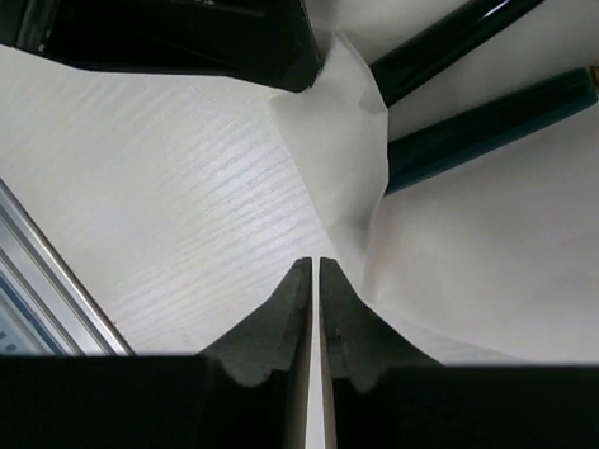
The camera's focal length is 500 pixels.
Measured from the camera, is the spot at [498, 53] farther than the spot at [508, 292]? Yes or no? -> no
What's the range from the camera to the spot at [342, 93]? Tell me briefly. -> 156 mm, roughly.
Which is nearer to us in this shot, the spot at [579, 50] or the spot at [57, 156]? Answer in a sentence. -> I'd say the spot at [579, 50].
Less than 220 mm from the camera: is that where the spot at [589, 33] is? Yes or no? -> yes
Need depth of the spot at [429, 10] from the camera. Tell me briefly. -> Roughly 137 mm.
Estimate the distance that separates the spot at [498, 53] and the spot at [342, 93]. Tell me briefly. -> ~47 mm
